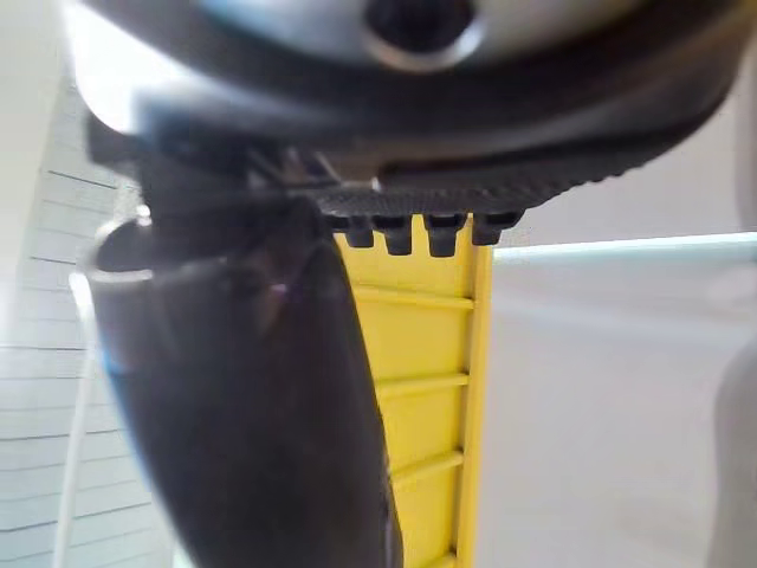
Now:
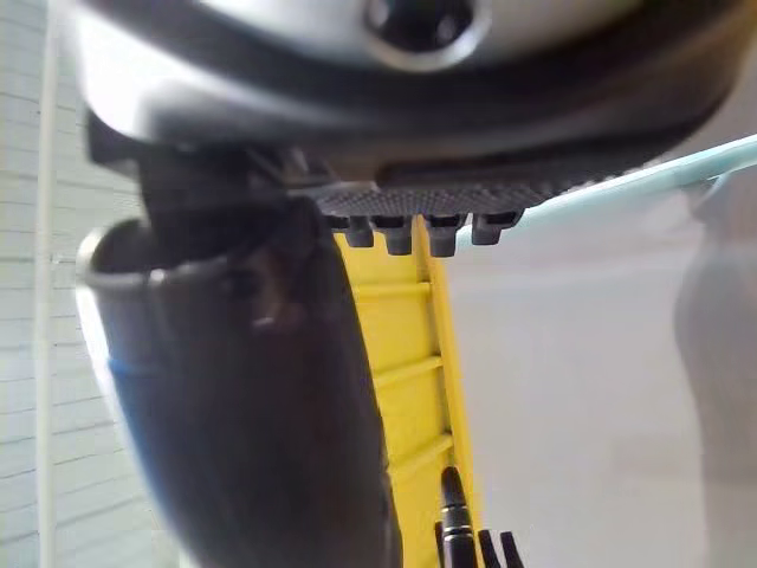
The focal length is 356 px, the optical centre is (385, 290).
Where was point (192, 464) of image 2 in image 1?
on the gripper
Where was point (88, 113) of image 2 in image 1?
on the gripper
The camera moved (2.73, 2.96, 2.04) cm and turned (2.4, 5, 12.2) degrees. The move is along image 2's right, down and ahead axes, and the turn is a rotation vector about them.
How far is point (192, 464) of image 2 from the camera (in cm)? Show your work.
Match in image 1: it moves with the camera, so can't triangulate
Depth ~ 4.7 cm
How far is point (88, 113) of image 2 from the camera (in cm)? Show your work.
Match in image 1: it moves with the camera, so can't triangulate
Depth ~ 5.3 cm
